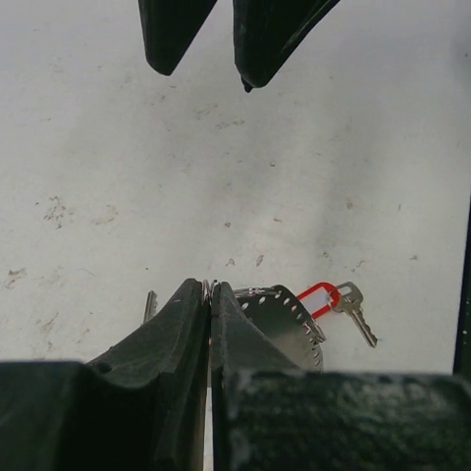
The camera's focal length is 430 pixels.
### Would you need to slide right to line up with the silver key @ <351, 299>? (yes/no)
yes

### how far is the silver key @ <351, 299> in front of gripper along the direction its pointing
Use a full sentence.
Moving straight along its axis, the tool tip reaches the level of the silver key @ <351, 299> after 92 mm.

